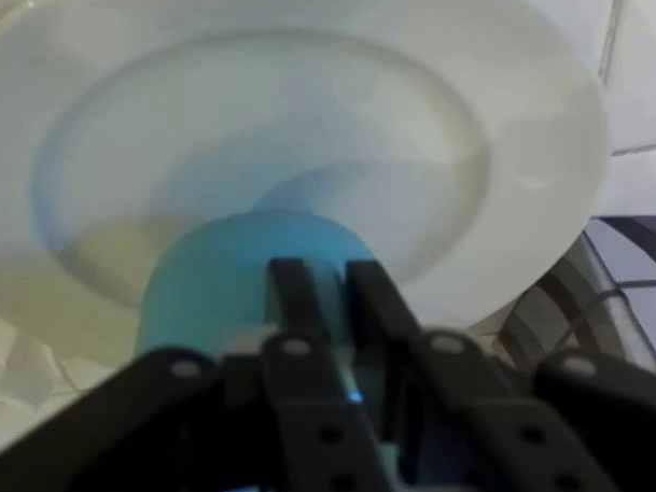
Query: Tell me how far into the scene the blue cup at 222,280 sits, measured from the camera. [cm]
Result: 20.0
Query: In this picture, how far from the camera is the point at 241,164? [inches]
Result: 9.8
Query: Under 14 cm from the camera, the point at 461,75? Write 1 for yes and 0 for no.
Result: 0
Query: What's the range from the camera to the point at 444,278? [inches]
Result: 11.9
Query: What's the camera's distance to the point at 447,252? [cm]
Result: 29.1
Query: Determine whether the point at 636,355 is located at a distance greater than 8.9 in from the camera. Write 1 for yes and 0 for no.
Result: 1
